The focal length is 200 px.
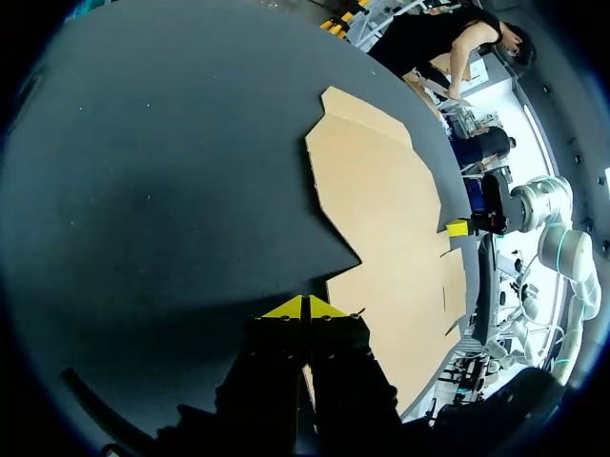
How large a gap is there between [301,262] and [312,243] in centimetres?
1.5

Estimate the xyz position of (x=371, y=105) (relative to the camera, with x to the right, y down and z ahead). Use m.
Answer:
(0.085, -0.157, 0.224)

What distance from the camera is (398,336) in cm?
16.3

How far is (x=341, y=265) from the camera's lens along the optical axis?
140 mm

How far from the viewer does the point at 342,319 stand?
0.080m

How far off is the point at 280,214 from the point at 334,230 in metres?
0.043

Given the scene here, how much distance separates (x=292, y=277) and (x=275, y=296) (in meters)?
0.015

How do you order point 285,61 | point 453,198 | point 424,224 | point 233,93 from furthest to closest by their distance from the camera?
1. point 453,198
2. point 424,224
3. point 285,61
4. point 233,93

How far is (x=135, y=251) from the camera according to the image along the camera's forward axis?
7.1 cm

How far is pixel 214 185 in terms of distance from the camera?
102mm

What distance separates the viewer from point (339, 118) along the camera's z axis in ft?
0.581

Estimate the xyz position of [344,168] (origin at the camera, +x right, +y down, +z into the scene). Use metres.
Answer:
(0.031, -0.046, 0.161)

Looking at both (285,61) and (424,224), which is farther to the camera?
(424,224)

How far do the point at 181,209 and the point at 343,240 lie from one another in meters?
0.109

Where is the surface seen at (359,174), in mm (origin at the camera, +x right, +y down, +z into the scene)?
(47, -44, 171)

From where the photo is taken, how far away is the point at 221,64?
0.385 ft

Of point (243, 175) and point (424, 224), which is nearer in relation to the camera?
point (243, 175)

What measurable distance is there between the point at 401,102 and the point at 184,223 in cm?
42.5

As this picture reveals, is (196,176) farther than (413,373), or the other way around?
(413,373)

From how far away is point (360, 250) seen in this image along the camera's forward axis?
0.152 meters

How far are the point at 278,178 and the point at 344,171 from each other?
61mm

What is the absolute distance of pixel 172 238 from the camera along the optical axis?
0.084 metres

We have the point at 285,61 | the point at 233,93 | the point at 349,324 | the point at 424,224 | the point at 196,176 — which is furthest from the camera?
the point at 424,224
